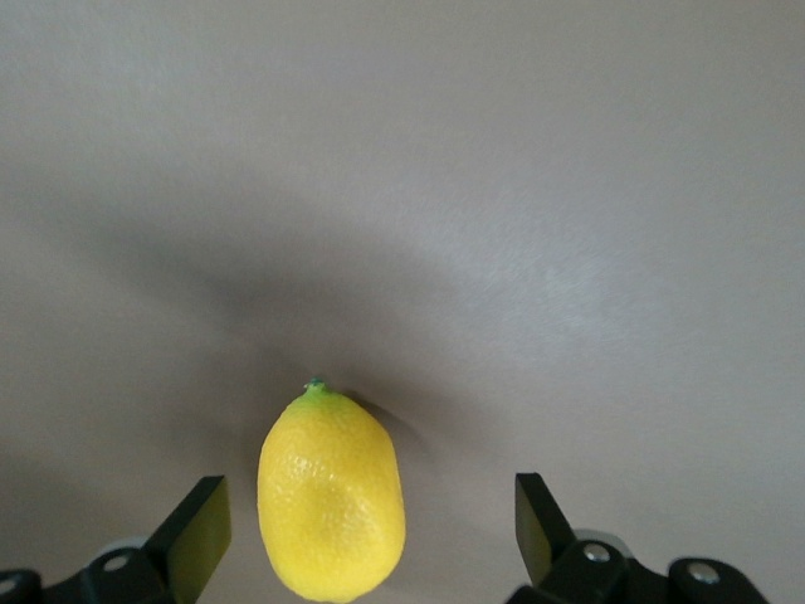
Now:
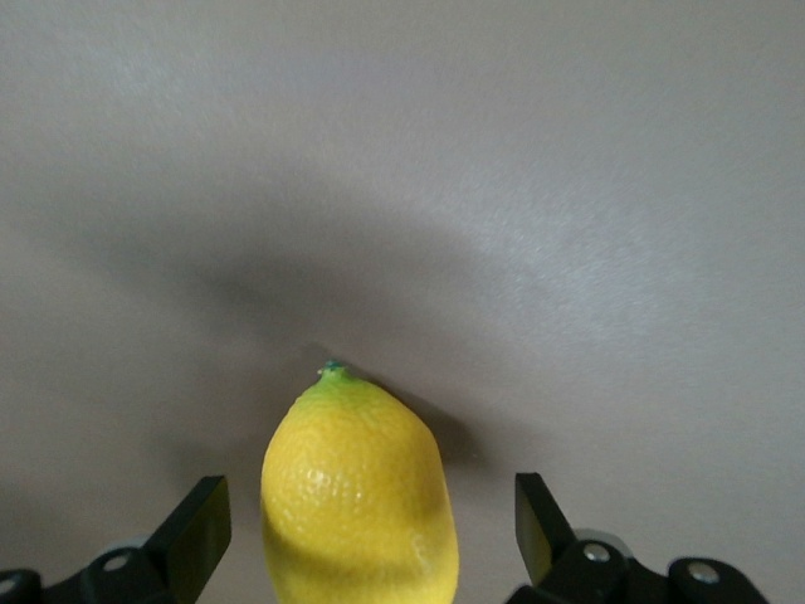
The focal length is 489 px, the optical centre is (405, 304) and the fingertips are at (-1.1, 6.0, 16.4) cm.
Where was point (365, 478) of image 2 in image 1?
[336, 463]
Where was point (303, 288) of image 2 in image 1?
[293, 302]
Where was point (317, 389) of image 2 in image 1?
[303, 399]
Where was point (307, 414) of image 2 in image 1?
[295, 417]
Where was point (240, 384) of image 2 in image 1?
[238, 377]
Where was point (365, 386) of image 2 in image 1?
[339, 398]
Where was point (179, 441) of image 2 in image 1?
[181, 423]
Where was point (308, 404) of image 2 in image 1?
[296, 410]
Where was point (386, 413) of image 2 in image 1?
[354, 418]
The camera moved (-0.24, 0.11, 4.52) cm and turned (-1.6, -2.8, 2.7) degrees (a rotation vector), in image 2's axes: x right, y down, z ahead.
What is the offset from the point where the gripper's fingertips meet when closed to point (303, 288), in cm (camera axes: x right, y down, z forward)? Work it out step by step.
Same point in image 1: (293, 302)
Lens distortion: small
Corrected for the turn = (293, 302) rotated by (1.6, 2.8, -2.7) degrees = (318, 293)
Parallax in x = 318 − 303 = 15 px
Pixels from centre = 318 − 405 = -87 px
Depth = (focal length × move right − pixels from centre × move ahead) / parallax = (489 × (-0.24) − (-87) × 4.52) / 15 = (-117.36 − (-393.24)) / 15 = 275.88 / 15 = 18.4 cm
Right of the camera = (x − centre x) × depth / focal length = (303 − 405) × 18.4 / 489 = -3.8 cm
Down from the camera = (y − centre y) × depth / focal length = (288 − 304) × 18.4 / 489 = -0.6 cm
From the fingertips = (right, down, depth) − fingertips = (-3.8, -0.6, 18.4) − (-1.1, 6.0, 16.4) = (-2.7, -6.6, 2.0) cm
Would the fingertips close on that exact spot? no
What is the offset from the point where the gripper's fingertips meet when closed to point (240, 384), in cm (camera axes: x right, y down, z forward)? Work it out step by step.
Same point in image 1: (238, 377)
Lens distortion: small
Corrected for the turn = (238, 377) rotated by (1.6, 2.8, -2.7) degrees = (268, 369)
Parallax in x = 268 − 240 = 28 px
Pixels from centre = 268 − 405 = -137 px
Depth = (focal length × move right − pixels from centre × move ahead) / parallax = (489 × (-0.24) − (-137) × 4.52) / 28 = (-117.36 − (-619.24)) / 28 = 501.88 / 28 = 17.9 cm
Right of the camera = (x − centre x) × depth / focal length = (240 − 405) × 17.9 / 489 = -6.0 cm
Down from the camera = (y − centre y) × depth / focal length = (384 − 304) × 17.9 / 489 = 2.9 cm
From the fingertips = (right, down, depth) − fingertips = (-6.0, 2.9, 17.9) − (-1.1, 6.0, 16.4) = (-4.9, -3.1, 1.5) cm
Would the fingertips close on that exact spot? no
